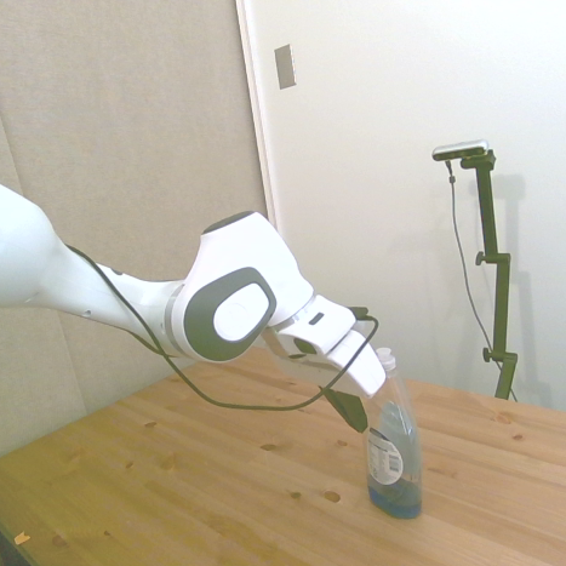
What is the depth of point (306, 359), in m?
0.621
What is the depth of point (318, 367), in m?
0.605
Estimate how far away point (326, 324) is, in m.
0.548
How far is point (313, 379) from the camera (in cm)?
64.1
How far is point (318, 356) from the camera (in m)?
0.559
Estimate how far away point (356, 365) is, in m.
0.542
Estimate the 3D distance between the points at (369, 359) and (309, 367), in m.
0.102
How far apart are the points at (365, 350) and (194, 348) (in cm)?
19.3
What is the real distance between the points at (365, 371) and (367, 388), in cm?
2.0
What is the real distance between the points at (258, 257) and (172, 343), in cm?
13.2
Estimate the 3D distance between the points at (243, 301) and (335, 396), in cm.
22.8
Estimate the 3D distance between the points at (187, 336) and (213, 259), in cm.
8.6
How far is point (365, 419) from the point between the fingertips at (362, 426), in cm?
1.5
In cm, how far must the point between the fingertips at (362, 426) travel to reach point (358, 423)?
2.3
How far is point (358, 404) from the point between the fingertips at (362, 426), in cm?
4.6
